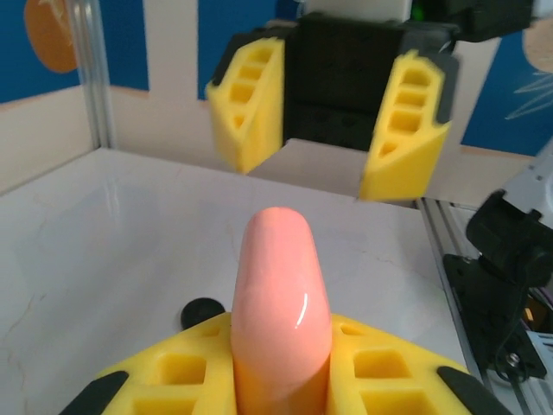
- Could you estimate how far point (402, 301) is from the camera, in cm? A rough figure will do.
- approx. 44 centimeters
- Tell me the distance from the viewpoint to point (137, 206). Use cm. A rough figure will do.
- approx. 57 centimeters
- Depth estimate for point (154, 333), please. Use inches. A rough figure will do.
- approx. 14 inches
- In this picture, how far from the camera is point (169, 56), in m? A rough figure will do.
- approx. 0.70 meters
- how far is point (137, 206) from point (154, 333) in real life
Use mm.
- approx. 272 millimeters
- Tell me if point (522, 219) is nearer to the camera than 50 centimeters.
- yes
